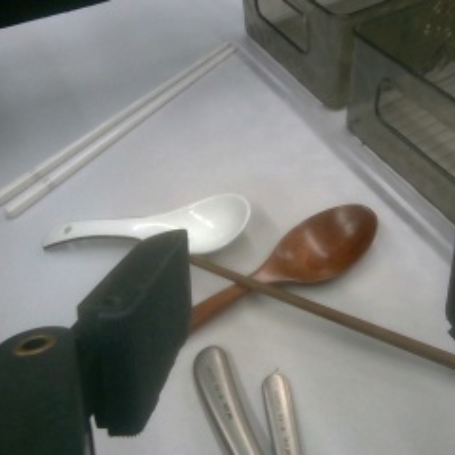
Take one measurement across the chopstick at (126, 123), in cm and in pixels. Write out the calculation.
Physical span ~ 22.9 cm
Endpoints: (7, 203), (234, 51)
Apparent span = sqrt((234 - 7)**2 + (203 - 51)**2) = 273 px
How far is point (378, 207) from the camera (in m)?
0.27
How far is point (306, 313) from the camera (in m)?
0.23
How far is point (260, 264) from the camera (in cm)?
24.5
